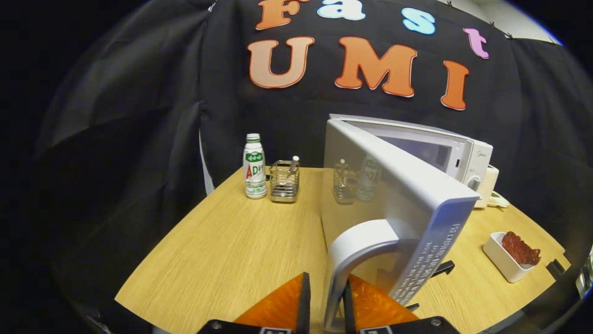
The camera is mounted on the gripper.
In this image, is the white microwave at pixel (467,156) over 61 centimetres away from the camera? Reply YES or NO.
NO
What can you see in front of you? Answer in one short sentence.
I see a white microwave with its door open, a white and green bottle, a small clear or metallic holder, and a white dish of reddish-brown stuff on a wooden table, with colourful letters on a black curtain behind.
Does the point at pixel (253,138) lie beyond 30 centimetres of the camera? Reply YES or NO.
YES
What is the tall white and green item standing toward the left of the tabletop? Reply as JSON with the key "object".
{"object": "bottle"}
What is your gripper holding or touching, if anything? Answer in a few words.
The microwave door's white handle
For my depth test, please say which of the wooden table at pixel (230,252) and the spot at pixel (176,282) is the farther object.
It would be the wooden table at pixel (230,252).
